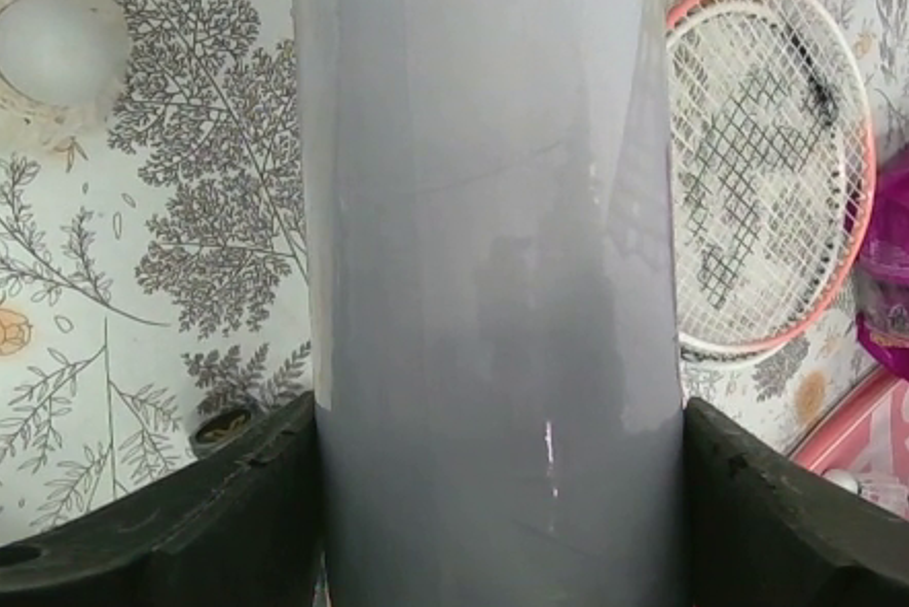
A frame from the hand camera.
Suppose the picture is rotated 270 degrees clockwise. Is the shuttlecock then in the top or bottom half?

bottom

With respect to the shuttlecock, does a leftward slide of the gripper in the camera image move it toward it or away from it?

toward it

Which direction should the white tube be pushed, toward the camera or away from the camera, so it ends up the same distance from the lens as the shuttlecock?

away from the camera

